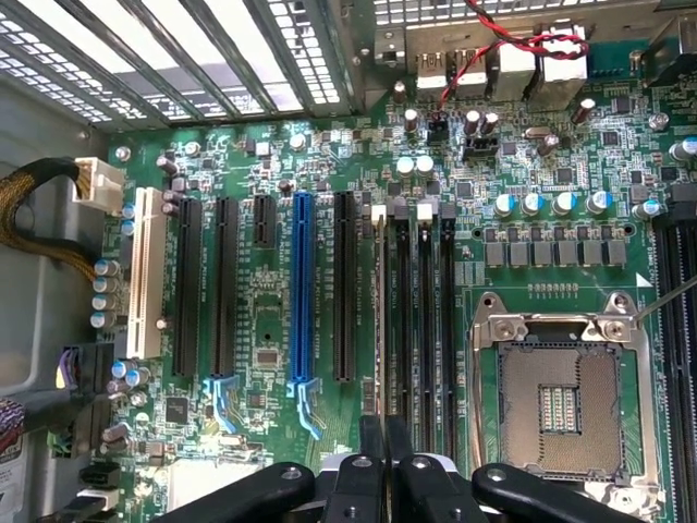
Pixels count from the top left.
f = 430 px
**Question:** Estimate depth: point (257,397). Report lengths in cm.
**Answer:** Its depth is about 21cm.

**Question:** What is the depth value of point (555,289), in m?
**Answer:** Looks like 0.19m.

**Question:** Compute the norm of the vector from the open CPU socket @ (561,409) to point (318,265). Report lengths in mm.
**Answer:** That's roughly 129mm.

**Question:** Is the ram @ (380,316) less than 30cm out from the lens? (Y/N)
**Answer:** Y

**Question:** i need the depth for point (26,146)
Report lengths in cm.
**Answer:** Roughly 20cm.

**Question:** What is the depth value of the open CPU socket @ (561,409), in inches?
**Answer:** 7in.

